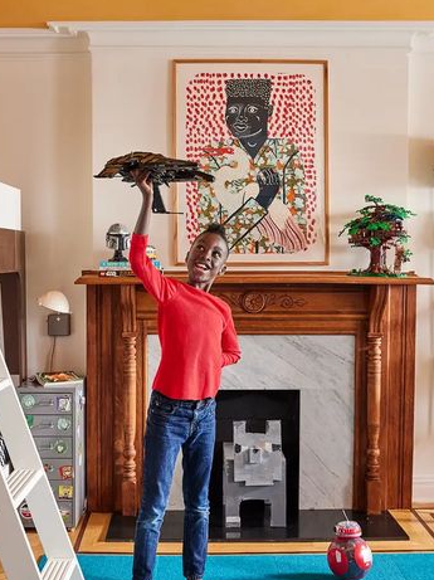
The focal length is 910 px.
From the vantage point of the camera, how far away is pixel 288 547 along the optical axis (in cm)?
420

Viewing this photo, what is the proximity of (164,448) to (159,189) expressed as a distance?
1.83 metres

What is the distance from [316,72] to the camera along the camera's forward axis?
15.8ft

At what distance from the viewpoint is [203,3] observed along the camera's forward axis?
4.61 metres

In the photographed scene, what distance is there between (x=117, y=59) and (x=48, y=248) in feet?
3.49

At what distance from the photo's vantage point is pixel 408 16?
4.75 meters

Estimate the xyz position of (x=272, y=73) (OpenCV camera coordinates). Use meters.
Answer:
(0.29, -1.13, 4.82)

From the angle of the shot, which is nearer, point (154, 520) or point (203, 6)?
point (154, 520)

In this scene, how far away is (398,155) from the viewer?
4843mm

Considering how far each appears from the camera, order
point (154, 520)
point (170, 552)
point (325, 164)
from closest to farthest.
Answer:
point (154, 520), point (170, 552), point (325, 164)

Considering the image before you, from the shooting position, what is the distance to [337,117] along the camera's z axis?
15.9 ft

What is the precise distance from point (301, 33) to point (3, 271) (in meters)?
1.97

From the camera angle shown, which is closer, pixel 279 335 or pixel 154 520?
pixel 154 520

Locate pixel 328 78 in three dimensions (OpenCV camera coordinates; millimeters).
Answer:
(586, -1106, 4819)

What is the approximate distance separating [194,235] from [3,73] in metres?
1.35

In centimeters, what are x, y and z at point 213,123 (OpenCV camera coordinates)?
(-2, -87, 481)

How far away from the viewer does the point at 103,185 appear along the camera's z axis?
4784 mm

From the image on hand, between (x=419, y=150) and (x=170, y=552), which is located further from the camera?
(x=419, y=150)

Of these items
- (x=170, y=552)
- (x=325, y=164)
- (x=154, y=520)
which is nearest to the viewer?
(x=154, y=520)

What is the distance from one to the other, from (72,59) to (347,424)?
2.44 metres

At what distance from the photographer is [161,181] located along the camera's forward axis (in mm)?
3296

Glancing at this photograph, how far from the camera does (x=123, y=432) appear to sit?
15.3 feet

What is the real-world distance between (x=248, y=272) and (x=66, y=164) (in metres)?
1.15
